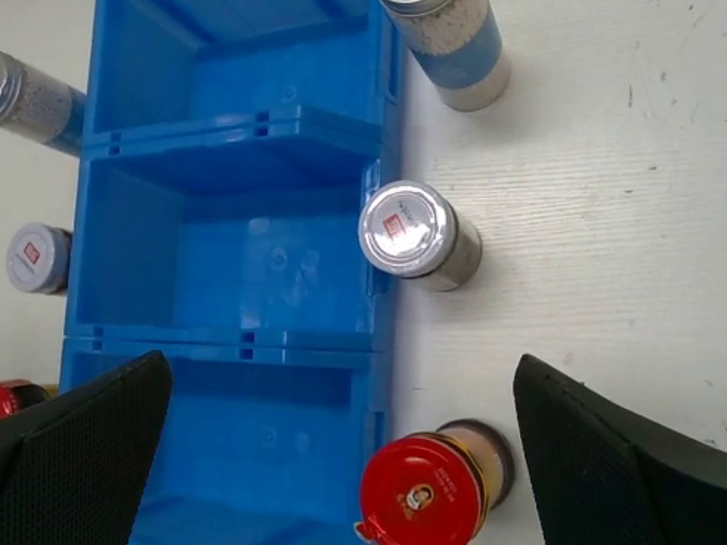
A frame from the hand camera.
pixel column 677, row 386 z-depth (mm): 375
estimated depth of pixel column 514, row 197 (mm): 437
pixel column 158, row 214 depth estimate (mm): 528
